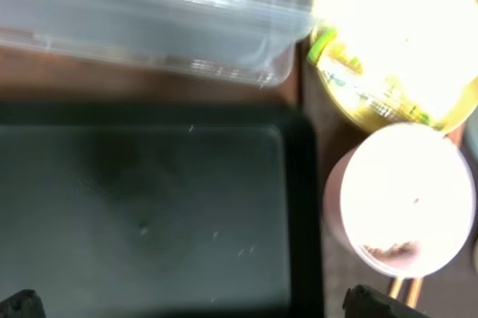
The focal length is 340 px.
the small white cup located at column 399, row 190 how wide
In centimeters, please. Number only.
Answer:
12.2
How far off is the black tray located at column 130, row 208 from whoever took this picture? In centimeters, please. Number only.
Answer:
27.0
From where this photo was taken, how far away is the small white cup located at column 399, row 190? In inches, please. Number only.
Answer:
11.7
